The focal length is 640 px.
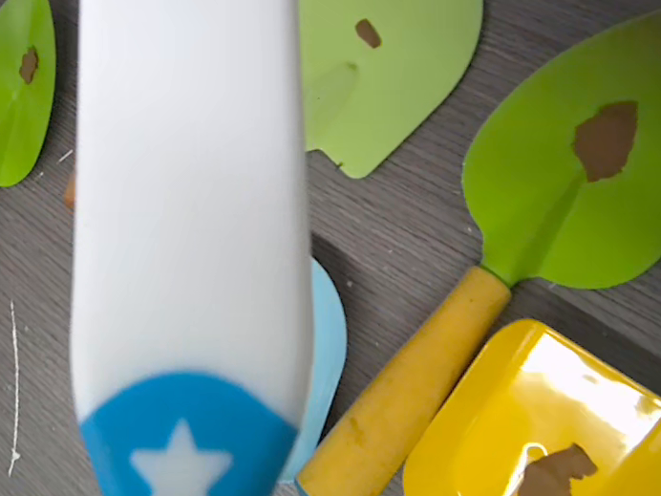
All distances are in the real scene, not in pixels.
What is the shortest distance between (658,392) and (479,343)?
5.7 centimetres

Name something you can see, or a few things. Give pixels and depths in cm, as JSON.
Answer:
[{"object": "brush", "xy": [187, 98], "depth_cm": 7.8}]

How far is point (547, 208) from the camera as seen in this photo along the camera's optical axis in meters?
0.26

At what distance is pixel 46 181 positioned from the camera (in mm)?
307

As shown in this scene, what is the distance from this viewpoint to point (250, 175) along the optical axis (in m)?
0.08

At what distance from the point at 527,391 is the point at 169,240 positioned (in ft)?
0.64

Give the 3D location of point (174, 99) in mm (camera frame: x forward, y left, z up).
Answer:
(78, 20, 18)

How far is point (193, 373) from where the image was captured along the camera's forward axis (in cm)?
7.2

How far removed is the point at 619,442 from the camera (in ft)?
0.79

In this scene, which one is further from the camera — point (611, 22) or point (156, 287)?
point (611, 22)

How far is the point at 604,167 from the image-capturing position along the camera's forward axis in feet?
0.83

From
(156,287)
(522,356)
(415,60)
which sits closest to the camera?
(156,287)

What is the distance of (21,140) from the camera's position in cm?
30.2

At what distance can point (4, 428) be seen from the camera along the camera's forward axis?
0.30m

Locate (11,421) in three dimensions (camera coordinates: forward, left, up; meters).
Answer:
(0.303, 0.160, -0.081)

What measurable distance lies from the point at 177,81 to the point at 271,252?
0.077ft

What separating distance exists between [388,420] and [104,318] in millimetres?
180

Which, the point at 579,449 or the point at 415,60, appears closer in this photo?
the point at 579,449
